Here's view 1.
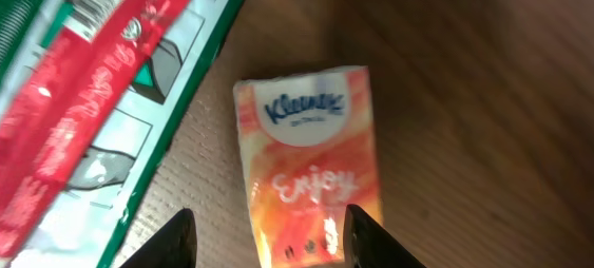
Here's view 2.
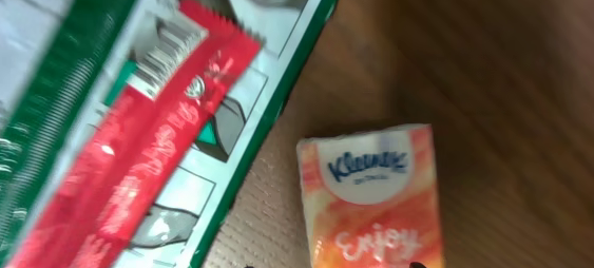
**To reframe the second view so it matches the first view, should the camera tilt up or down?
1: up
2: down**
2: down

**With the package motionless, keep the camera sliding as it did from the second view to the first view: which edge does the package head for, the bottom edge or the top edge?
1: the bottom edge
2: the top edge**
2: the top edge

